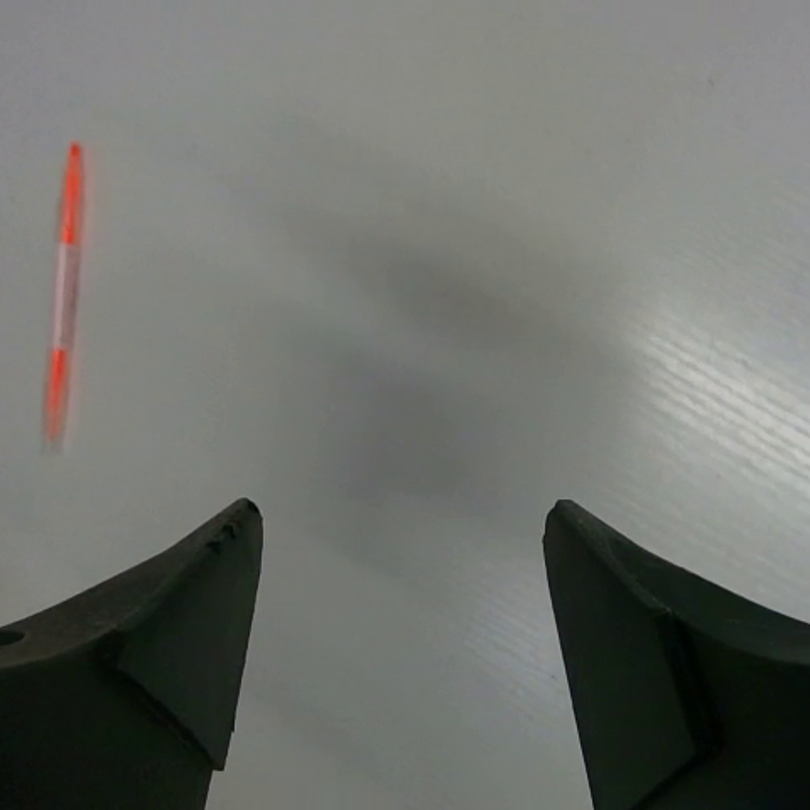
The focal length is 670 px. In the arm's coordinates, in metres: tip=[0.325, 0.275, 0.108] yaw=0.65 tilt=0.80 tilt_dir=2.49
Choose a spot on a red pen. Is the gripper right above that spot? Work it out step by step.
Red pen: at (68, 269)
Where the gripper would land: (485, 443)
Gap right in the picture ≈ -0.193 m
Gap up in the picture ≈ 0.077 m
Picture right, in the arm's axes = (cos(yaw), sin(yaw)) = (cos(0.65), sin(0.65)) = (0.796, 0.605)
Picture up, in the arm's axes = (-sin(yaw), cos(yaw)) = (-0.605, 0.796)
Move = gap right × picture right + gap up × picture up = -0.193 × (0.796, 0.605) + 0.077 × (-0.605, 0.796) = (-0.200, -0.055) m
New position = tip + move = (0.325, 0.275) + (-0.200, -0.055) = (0.125, 0.220) m
Distance to move = √((-0.200)² + (-0.055)²) = 0.207 m
Lined up (within 0.02 m)? 0.207 ≥ 0.02, so no
